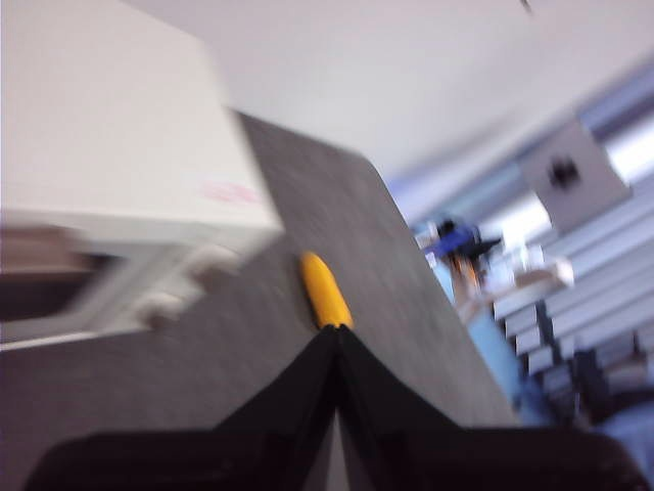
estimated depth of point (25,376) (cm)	36.3
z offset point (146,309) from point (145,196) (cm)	11.5
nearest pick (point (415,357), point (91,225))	point (91,225)
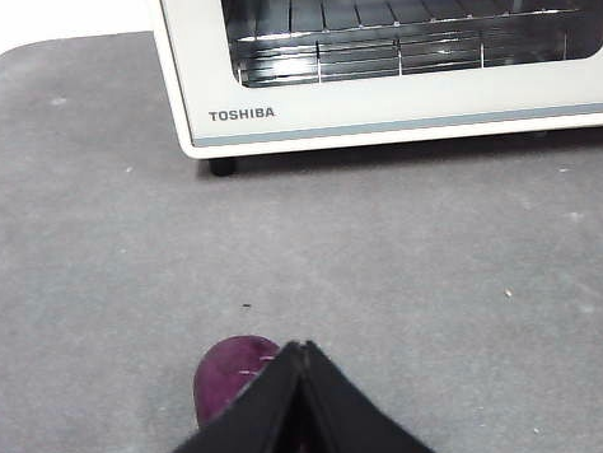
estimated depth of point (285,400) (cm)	10.0
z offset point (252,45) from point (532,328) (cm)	7.5
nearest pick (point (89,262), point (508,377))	point (508,377)
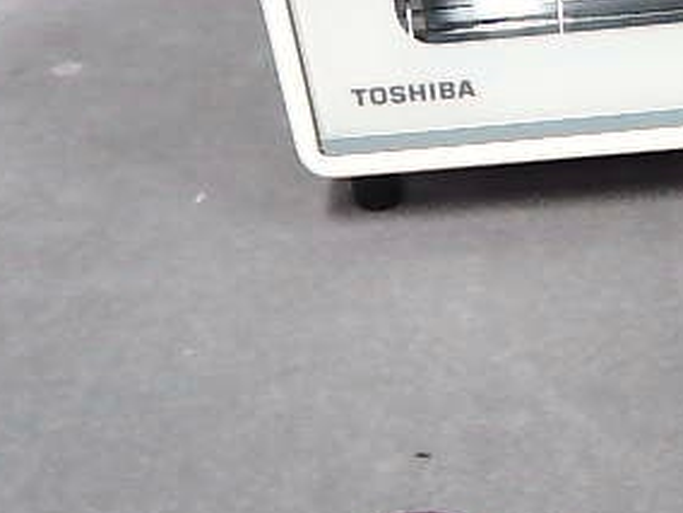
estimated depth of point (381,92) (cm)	37.6
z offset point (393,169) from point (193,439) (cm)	6.1
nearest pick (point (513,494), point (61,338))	point (513,494)
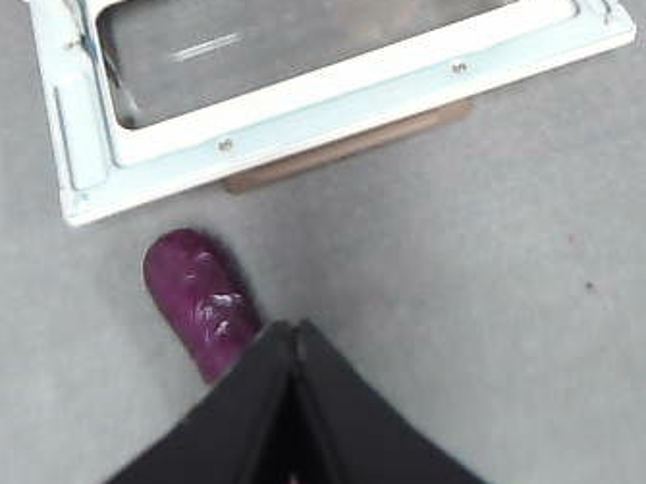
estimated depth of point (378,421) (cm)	9.9
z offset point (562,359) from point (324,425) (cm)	32.1
